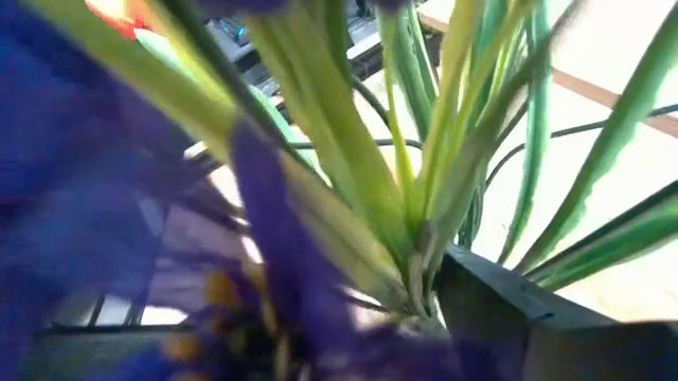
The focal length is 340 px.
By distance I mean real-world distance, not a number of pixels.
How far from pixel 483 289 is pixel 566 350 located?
0.02 meters

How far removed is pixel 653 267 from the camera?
0.23 m

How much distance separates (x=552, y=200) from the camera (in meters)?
0.30

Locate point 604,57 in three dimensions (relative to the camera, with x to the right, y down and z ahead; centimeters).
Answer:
(29.8, -15.5, 39.3)

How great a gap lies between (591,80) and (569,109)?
0.05 metres

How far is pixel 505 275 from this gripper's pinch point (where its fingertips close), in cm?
4.1

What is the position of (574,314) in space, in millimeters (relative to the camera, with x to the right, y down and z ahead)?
(40, 22, 60)

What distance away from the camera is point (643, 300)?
0.22m

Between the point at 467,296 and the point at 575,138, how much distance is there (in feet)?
1.10

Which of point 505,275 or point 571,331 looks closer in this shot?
point 571,331

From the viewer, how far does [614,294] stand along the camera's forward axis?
0.768ft

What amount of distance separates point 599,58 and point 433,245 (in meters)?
0.43

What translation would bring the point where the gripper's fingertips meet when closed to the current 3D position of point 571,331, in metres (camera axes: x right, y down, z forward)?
(0.023, 0.002, -0.059)

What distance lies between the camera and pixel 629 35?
39.9cm

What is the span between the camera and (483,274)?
77mm

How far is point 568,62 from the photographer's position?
0.41 meters

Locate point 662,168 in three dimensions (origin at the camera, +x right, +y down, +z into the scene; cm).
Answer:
(25.8, -1.8, 27.8)

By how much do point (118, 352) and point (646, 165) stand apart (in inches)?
14.77

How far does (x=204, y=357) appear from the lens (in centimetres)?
3.9

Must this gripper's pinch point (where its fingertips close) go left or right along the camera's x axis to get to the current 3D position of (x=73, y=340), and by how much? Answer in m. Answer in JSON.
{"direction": "left", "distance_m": 0.039}

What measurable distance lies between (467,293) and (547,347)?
26 millimetres

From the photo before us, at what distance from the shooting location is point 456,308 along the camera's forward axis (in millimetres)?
87
